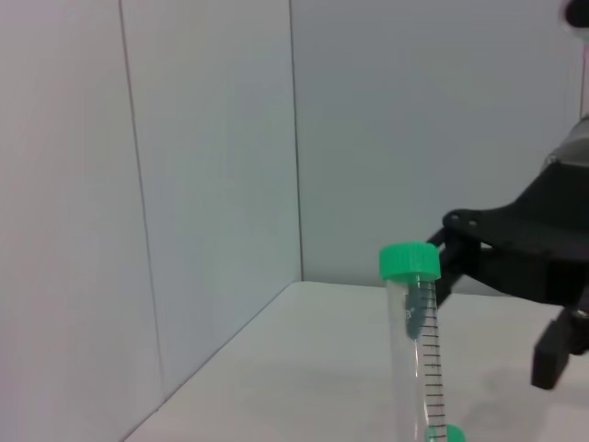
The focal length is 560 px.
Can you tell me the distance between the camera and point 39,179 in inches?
15.94

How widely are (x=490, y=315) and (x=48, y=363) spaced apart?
0.553 meters

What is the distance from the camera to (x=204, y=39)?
23.74 inches

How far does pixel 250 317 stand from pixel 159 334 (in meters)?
0.212

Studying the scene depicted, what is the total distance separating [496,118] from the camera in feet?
2.510

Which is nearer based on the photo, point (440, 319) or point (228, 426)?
point (228, 426)

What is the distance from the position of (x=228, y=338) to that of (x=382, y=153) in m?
0.353

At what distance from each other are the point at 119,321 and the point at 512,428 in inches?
14.22

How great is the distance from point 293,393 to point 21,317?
28.2 cm

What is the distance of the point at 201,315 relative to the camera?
0.632 metres

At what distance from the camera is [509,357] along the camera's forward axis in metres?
0.631

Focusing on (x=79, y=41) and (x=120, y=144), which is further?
(x=120, y=144)

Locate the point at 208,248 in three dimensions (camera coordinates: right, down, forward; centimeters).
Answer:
(-9.0, 2.8, 63.6)

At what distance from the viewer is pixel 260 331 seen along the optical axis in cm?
72.0

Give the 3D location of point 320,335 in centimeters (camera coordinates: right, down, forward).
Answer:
(4.1, 14.1, 70.4)

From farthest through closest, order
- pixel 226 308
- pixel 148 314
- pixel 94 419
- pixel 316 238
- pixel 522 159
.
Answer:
1. pixel 316 238
2. pixel 522 159
3. pixel 226 308
4. pixel 148 314
5. pixel 94 419

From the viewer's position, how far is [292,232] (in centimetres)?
87.9

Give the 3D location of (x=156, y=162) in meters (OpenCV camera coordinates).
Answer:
(-0.125, -0.058, 0.535)

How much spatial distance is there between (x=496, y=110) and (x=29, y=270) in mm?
616

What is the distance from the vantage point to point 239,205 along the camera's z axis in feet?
2.310

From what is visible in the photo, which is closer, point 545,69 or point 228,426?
point 228,426

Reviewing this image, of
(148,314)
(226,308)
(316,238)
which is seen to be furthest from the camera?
(316,238)

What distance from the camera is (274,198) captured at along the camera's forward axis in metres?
0.807
